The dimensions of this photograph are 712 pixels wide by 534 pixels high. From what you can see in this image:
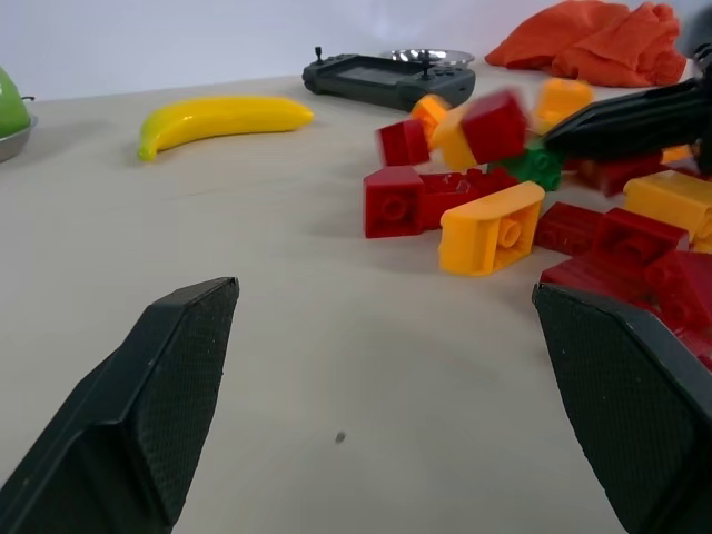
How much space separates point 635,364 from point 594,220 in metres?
0.199

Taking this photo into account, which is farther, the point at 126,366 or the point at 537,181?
the point at 537,181

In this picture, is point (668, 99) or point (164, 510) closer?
point (164, 510)

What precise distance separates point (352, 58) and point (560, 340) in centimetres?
60.2

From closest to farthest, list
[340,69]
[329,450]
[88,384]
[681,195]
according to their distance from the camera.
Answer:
[88,384] < [329,450] < [681,195] < [340,69]

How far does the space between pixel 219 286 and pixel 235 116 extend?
35.5 centimetres

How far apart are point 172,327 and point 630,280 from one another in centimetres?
20.3

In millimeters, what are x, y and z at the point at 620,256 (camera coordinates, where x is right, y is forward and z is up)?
(131, 216, 6)

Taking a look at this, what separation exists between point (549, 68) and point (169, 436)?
31.11 inches

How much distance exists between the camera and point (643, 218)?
0.694 ft

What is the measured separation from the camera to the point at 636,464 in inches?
2.55

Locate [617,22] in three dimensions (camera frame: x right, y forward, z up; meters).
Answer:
(0.408, 0.674, 0.384)

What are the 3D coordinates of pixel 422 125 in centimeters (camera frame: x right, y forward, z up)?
(4.8, 31.5, 10.4)

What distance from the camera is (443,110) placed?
1.088ft

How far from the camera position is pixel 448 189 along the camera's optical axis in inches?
9.67

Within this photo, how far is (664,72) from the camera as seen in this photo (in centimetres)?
59.0

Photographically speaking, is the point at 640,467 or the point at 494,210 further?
the point at 494,210

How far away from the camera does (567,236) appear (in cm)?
23.7

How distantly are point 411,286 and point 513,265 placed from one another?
0.194 ft

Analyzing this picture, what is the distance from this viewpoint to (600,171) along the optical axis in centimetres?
26.6

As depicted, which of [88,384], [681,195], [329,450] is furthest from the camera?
[681,195]

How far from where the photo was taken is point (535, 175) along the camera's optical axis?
0.266 metres

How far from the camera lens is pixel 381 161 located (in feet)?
1.204
